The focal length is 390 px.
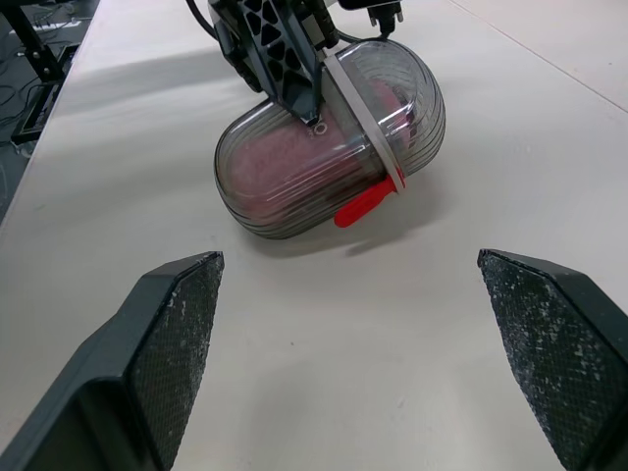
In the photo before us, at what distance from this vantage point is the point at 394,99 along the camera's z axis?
0.564ft

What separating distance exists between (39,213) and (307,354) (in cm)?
19.4

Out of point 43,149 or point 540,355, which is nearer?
point 540,355

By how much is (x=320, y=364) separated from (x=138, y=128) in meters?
0.24

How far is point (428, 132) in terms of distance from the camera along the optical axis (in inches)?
6.92

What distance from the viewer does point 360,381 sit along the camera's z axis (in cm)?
13.8

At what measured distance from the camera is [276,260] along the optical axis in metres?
0.19

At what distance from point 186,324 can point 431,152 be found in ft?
0.48

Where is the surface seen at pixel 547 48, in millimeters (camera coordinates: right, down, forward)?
(194, -158, 318)

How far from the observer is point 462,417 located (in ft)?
0.39

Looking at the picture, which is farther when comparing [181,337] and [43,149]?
[43,149]

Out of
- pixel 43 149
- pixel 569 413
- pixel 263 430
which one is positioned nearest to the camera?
pixel 569 413

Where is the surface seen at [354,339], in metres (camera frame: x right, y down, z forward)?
(0.015, 0.041, 0.152)

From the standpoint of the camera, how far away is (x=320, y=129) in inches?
6.85

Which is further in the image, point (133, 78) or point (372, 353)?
point (133, 78)

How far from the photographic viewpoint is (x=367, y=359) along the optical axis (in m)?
0.14

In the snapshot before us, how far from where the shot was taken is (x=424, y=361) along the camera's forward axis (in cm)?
13.9

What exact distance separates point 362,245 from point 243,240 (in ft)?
0.20

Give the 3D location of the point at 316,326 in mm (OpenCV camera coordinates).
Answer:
(0, 37, 159)

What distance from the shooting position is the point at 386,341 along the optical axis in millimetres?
149

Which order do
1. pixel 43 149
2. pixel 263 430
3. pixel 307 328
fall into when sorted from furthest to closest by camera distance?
pixel 43 149
pixel 307 328
pixel 263 430

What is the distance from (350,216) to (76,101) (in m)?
0.29
